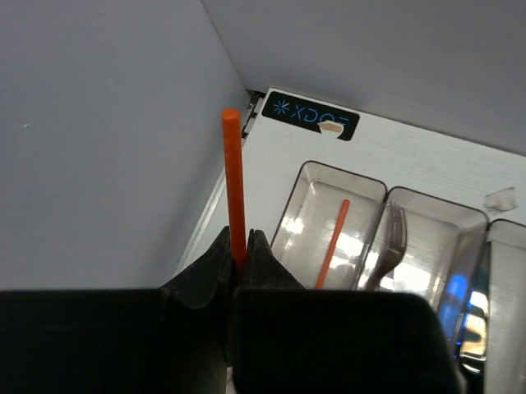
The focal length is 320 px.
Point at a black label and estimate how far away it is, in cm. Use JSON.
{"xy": [291, 110], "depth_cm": 37.6}
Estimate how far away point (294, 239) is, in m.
0.341
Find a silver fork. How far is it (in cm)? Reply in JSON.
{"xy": [395, 237], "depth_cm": 31.4}
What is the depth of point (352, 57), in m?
0.279
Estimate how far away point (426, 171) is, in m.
0.325
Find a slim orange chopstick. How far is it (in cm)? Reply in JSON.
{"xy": [346, 203], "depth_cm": 33.4}
